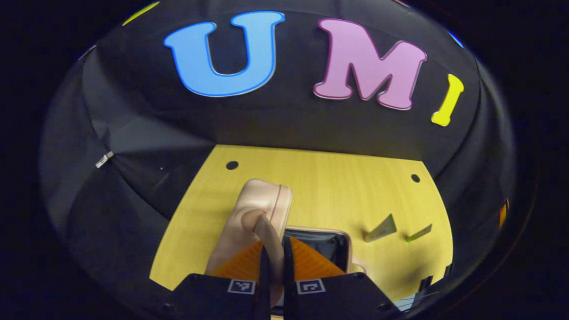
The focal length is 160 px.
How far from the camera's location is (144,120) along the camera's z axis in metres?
0.478

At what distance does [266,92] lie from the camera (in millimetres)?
460

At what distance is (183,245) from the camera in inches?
14.60

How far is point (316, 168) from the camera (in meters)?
0.650

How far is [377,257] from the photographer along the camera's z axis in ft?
1.141

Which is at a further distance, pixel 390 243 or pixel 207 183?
pixel 207 183

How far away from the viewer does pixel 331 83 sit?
421 mm

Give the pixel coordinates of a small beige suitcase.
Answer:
(250, 218)

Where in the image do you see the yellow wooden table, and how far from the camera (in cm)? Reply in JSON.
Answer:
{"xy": [338, 183], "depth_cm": 58.8}

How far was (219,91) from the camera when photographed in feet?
1.440

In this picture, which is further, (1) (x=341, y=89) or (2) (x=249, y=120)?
(2) (x=249, y=120)

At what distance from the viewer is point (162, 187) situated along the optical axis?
1.999 feet

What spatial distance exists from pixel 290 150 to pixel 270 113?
24.7 centimetres

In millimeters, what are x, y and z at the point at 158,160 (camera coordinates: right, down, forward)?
(-606, -6, 600)

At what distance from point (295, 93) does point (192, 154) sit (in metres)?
0.598

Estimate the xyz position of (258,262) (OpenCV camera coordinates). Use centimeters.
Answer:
(-1.7, 7.7, 8.5)

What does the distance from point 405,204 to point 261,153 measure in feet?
2.246

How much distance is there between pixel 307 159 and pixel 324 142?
0.375ft

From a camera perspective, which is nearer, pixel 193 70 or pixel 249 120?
pixel 193 70
